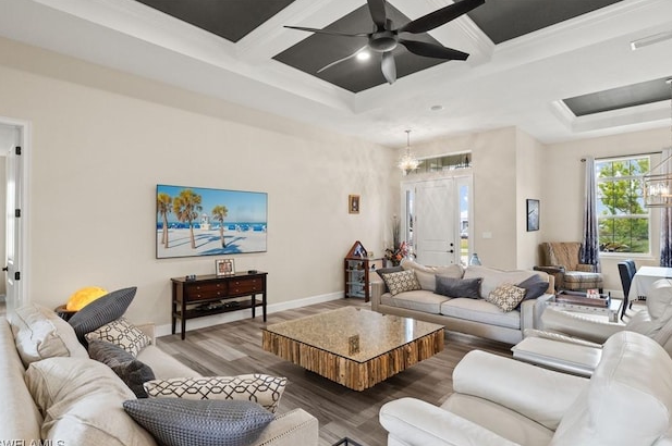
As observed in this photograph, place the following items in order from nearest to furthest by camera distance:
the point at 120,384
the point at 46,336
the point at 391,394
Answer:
the point at 120,384, the point at 46,336, the point at 391,394

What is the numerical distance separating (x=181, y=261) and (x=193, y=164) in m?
1.29

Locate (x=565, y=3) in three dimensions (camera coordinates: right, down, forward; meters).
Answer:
(2.13, -2.03, 3.30)

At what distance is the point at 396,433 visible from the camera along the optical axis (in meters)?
1.37

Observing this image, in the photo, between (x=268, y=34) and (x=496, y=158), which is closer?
(x=268, y=34)

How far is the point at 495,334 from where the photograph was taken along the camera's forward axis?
385 cm

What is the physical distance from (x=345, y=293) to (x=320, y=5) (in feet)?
16.1

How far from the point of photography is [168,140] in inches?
179

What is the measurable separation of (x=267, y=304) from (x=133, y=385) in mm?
4099

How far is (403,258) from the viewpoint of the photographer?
723 centimetres

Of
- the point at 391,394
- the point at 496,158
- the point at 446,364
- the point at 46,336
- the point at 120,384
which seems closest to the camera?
the point at 120,384

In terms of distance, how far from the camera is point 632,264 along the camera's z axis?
5.24 m

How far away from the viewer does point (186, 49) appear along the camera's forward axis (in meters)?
3.73

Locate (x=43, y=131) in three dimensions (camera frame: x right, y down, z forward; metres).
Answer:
(-3.00, -0.94, 3.67)

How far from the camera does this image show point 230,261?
502cm

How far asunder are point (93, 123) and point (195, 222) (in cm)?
158

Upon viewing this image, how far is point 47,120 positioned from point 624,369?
490cm

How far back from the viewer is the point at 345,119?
5.84 m

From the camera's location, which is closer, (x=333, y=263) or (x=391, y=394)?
(x=391, y=394)

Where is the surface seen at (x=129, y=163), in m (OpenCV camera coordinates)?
(-2.45, -0.70, 4.24)

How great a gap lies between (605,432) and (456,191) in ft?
20.8

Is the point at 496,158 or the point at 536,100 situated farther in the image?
the point at 496,158

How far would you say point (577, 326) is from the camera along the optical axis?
2751mm
